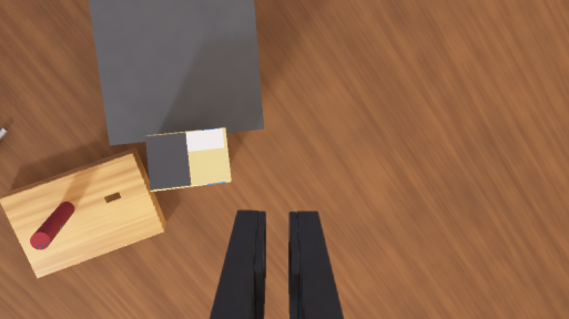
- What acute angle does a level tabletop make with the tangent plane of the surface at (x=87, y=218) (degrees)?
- About 0°
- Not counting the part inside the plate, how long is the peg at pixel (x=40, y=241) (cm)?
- About 5 cm
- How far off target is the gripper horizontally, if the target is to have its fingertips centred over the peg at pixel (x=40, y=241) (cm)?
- About 13 cm
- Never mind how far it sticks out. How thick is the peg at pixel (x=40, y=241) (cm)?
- About 1 cm
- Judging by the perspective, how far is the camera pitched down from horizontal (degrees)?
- About 71°
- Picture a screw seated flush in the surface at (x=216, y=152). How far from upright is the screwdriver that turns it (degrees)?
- About 16°
